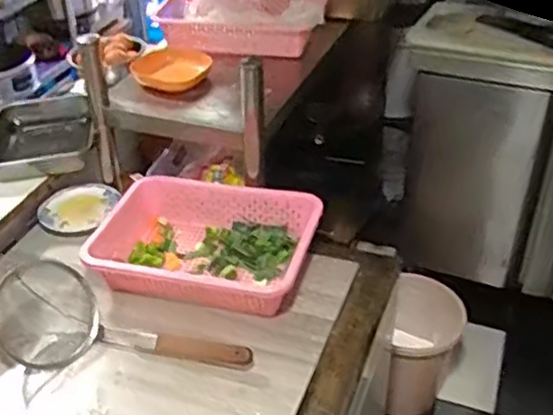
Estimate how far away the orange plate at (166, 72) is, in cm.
135.4
